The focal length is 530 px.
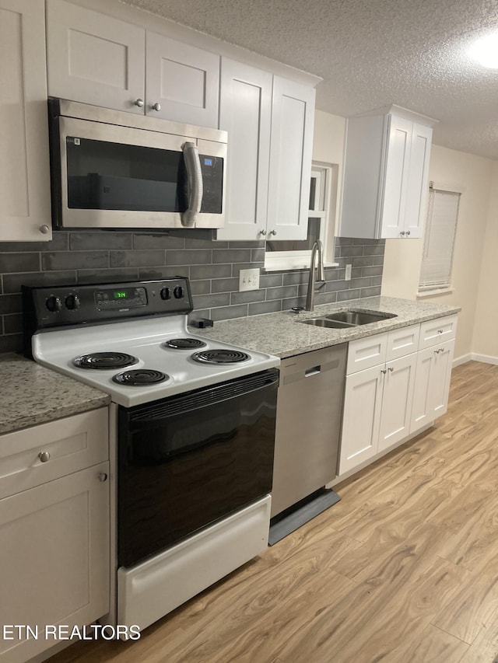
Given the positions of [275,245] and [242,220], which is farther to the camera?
[275,245]

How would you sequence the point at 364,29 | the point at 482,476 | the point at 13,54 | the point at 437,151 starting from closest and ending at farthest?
the point at 13,54, the point at 364,29, the point at 482,476, the point at 437,151

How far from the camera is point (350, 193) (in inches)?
142

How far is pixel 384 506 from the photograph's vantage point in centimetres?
284

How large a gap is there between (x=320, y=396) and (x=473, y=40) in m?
1.68

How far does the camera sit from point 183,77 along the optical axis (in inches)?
83.6

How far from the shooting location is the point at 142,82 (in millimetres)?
1982

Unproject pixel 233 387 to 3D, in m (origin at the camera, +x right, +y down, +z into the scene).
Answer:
(-0.06, 0.21, 1.99)

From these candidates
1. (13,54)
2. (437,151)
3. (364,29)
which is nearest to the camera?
(13,54)

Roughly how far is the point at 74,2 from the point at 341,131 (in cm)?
220

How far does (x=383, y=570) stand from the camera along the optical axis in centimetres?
232

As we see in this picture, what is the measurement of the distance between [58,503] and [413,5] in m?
2.04

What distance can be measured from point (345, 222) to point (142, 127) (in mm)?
2022

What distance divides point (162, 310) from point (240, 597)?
4.12 ft

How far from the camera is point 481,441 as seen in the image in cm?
373

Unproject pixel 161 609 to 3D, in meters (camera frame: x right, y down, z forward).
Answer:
(-0.32, 1.01, 1.90)

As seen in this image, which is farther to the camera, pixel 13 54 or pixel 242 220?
pixel 242 220

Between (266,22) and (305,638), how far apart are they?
2.33 meters

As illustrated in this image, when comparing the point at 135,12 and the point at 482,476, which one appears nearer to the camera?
the point at 135,12

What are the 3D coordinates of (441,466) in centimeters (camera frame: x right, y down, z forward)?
(122, 86, 334)

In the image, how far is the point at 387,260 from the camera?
4.27 metres

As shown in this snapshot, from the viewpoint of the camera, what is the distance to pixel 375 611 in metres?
2.07

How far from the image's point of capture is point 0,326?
6.64 ft
